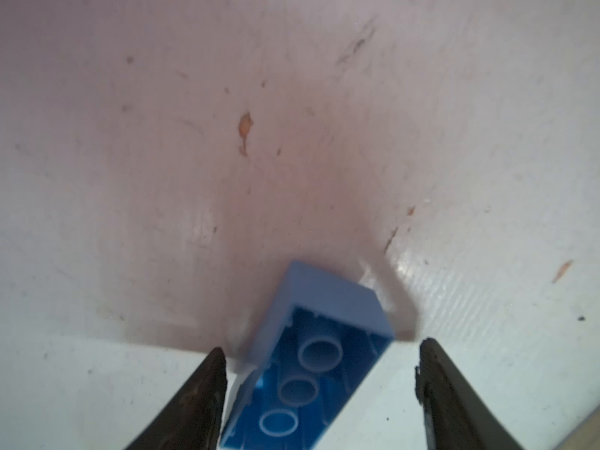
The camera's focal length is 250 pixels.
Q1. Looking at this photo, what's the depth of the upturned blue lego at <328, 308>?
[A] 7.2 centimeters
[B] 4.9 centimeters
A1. [A]

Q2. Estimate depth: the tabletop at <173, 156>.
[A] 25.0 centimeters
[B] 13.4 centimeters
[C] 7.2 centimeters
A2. [C]

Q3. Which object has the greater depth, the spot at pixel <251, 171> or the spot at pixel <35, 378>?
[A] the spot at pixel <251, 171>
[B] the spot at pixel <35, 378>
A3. [B]

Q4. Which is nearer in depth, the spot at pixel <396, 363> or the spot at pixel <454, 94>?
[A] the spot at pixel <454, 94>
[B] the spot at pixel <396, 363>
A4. [A]

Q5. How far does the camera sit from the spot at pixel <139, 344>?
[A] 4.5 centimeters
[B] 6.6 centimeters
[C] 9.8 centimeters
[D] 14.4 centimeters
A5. [C]

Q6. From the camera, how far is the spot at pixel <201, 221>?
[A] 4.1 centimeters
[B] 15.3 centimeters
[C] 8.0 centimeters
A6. [C]

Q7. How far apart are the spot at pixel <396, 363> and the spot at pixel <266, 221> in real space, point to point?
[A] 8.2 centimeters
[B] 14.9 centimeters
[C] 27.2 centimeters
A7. [A]

